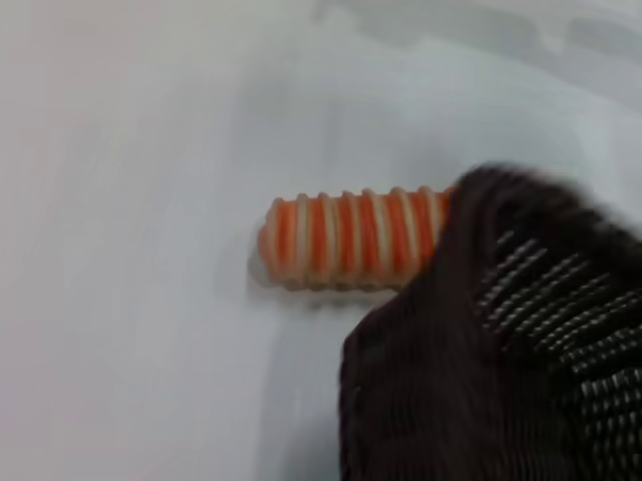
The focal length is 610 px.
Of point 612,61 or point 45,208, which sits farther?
point 612,61

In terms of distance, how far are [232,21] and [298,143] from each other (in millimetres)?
126

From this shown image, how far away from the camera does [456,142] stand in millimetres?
419

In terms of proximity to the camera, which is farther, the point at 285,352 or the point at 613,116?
the point at 613,116

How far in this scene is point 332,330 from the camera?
338 millimetres

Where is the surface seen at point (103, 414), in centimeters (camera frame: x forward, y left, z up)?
(30.5, 10.4, -8.5)

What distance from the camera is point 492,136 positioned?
424 millimetres

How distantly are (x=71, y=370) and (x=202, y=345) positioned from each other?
0.066 m

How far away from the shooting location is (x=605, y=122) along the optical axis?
0.439 m

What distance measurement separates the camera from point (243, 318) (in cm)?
33.8

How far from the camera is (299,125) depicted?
0.415 m

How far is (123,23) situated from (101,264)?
0.665ft

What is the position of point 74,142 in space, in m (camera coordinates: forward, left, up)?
(0.392, 0.152, 0.064)

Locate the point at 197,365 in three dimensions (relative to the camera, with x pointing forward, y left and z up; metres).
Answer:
(0.322, 0.062, -0.064)

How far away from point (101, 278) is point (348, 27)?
26.6cm

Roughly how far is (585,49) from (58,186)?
1.299 feet

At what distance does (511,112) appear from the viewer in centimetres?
43.8

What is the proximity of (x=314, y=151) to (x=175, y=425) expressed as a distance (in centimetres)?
19.4

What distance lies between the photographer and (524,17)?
49.2 centimetres

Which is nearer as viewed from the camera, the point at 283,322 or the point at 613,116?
the point at 283,322

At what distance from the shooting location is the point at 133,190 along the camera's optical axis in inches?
14.82
